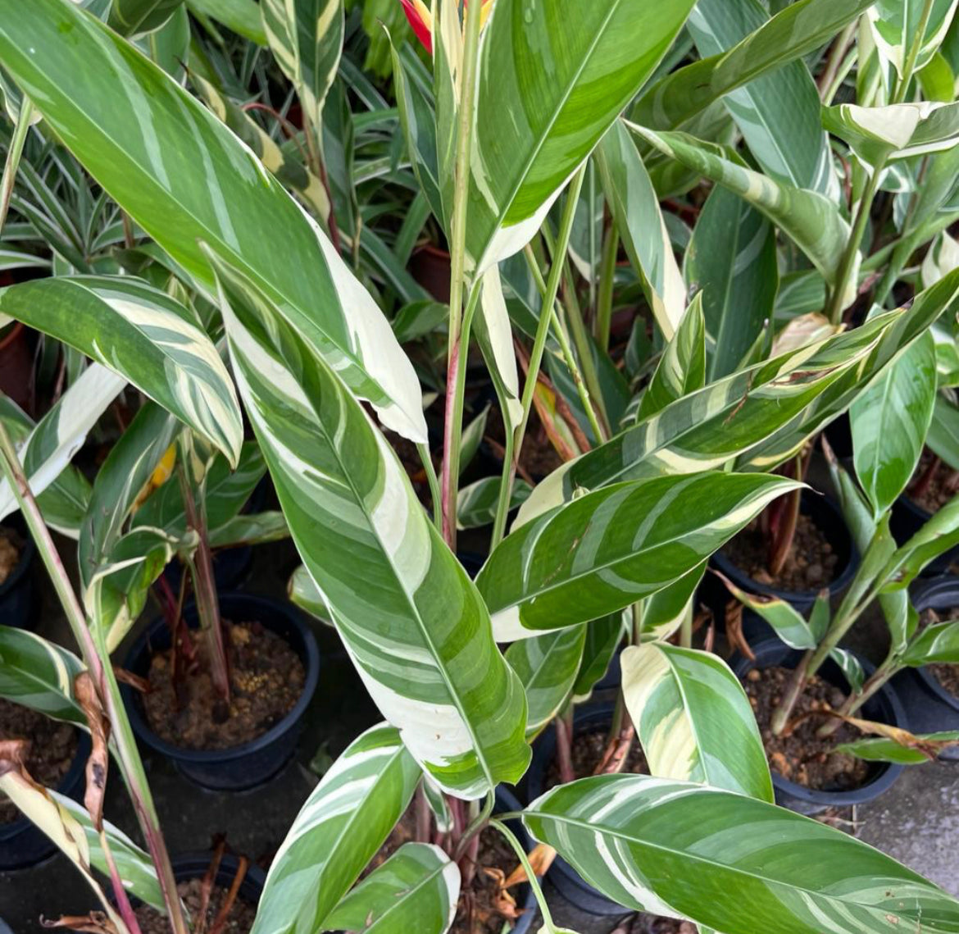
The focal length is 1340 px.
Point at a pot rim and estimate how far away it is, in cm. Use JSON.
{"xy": [247, 746], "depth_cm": 125.5}
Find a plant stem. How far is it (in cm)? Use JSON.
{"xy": [537, 356], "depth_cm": 91.1}
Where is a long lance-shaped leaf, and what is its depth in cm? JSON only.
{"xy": [378, 559], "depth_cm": 76.2}
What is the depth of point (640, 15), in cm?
74.3
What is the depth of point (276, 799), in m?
1.40
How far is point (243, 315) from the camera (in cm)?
70.2
